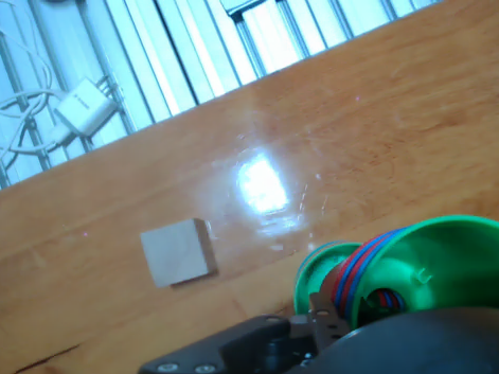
Is the small wooden cube more than 3 inches in width? Write 1 for yes and 0 for no.
0

